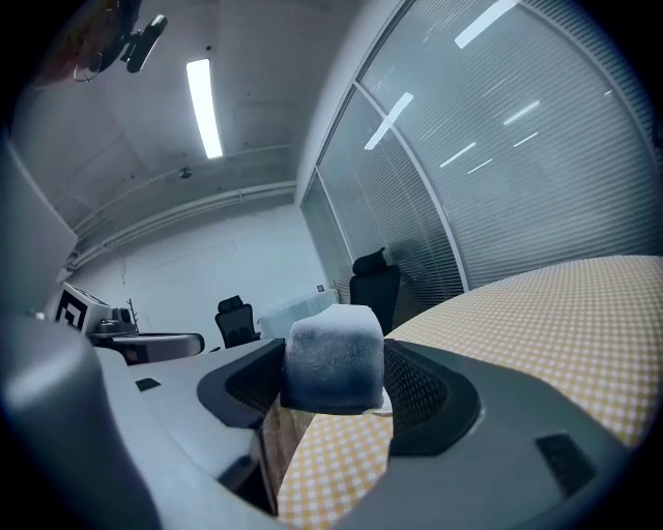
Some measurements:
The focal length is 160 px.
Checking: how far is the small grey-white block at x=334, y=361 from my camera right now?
Approx. 0.3 ft
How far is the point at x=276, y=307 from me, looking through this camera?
Approx. 8.1 ft
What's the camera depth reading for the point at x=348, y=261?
Approx. 5.9 ft
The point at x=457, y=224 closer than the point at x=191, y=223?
Yes
